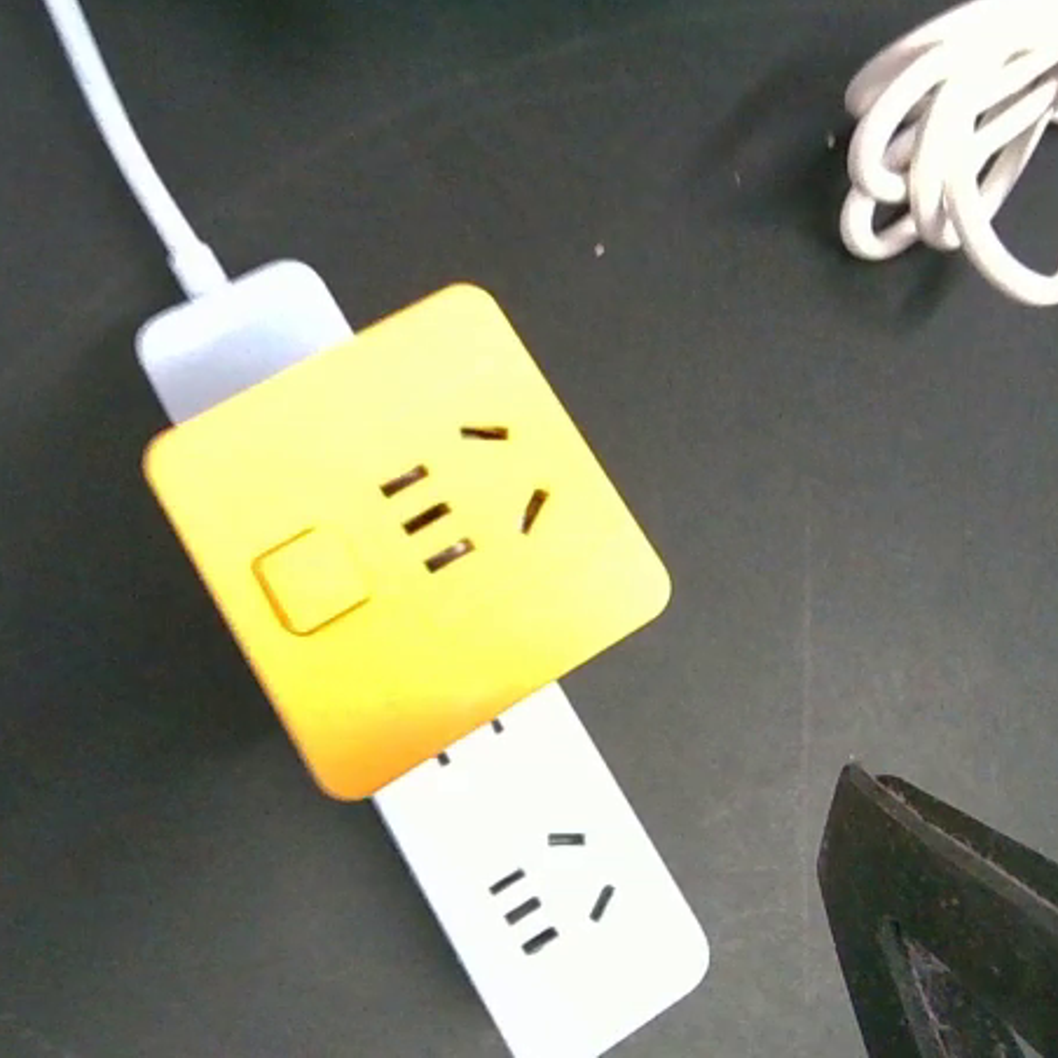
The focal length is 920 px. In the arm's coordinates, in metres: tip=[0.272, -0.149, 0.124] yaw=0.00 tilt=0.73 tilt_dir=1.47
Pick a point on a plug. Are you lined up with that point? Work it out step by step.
Plug: at (553, 895)
Going straight down, the gripper lands at: (390, 809)
Error right in the picture ≈ 0.036 m
Error up in the picture ≈ -0.019 m
Picture right, in the arm's axes = (cos(yaw), sin(yaw)) = (cos(0.00), sin(0.00)) = (1.000, 0.000)
Picture up, in the arm's axes = (-sin(yaw), cos(yaw)) = (0.000, 1.000)
Move = error right × picture right + error up × picture up = 0.036 × (1.000, 0.000) + (-0.019) × (0.000, 1.000) = (0.036, -0.019) m
Target = tip + move = (0.272, -0.149) + (0.036, -0.019) = (0.308, -0.168) m
Length of the move = √(0.036² + (-0.019)²) = 0.041 m
Lined up (within 0.02 m)? 0.041 ≥ 0.02, so no
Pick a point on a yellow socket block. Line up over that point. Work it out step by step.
Yellow socket block: at (413, 544)
Going straight down, the gripper lands at: (390, 809)
Error right in the picture ≈ 0.003 m
Error up in the picture ≈ 0.036 m
Picture right, in the arm's axes = (cos(yaw), sin(yaw)) = (cos(0.00), sin(0.00)) = (1.000, 0.000)
Picture up, in the arm's axes = (-sin(yaw), cos(yaw)) = (0.000, 1.000)
Move = error right × picture right + error up × picture up = 0.003 × (1.000, 0.000) + 0.036 × (0.000, 1.000) = (0.003, 0.036) m
Target = tip + move = (0.272, -0.149) + (0.003, 0.036) = (0.275, -0.113) m
Length of the move = √(0.003² + 0.036²) = 0.036 m
Lined up to begin with (within 0.02 m)? 0.036 ≥ 0.02, so no
